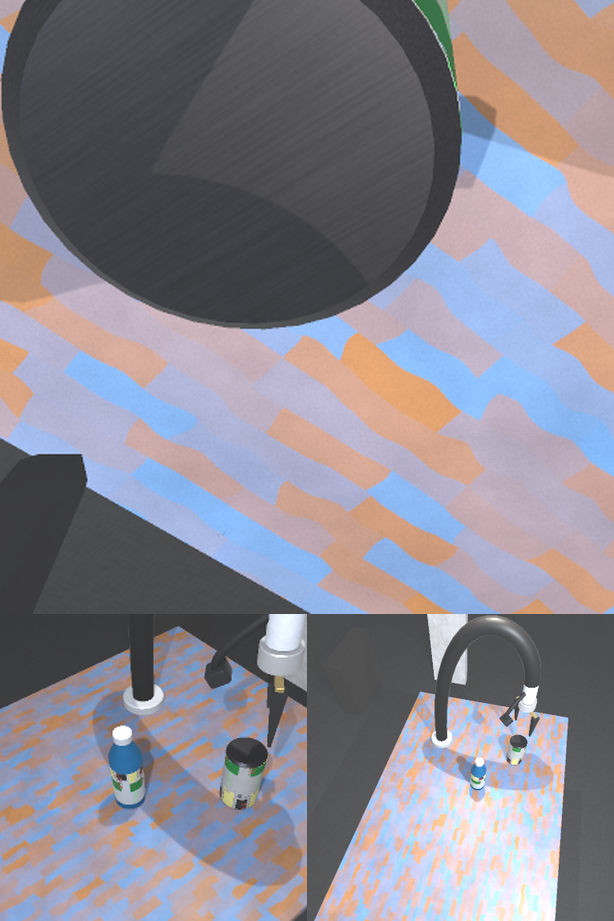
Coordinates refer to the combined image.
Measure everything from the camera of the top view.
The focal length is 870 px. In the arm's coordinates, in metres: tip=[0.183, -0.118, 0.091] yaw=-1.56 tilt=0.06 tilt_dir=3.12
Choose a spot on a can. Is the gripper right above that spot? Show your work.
Can: at (242, 100)
Where the gripper would land: (414, 63)
Offset right in the picture: about -0.024 m
Offset up in the picture: about 0.036 m (measured in the arm's xy plane; from this camera angle, the point appears below the landing spot)
Picture right, in the arm's axes = (cos(yaw), sin(yaw)) = (cos(-1.56), sin(-1.56)) = (0.011, -1.000)
Picture up, in the arm's axes = (-sin(yaw), cos(yaw)) = (1.000, 0.011)
Move = offset right * picture right + offset up * picture up = -0.024 * (0.011, -1.000) + 0.036 * (1.000, 0.011) = (0.036, 0.024) m
New position = tip + move = (0.183, -0.118) + (0.036, 0.024) = (0.219, -0.094) m
Length of the move = sqrt(0.036^2 + 0.024^2) = 0.043 m
Lined up (within 0.02 m)? 0.043 >= 0.02, so no
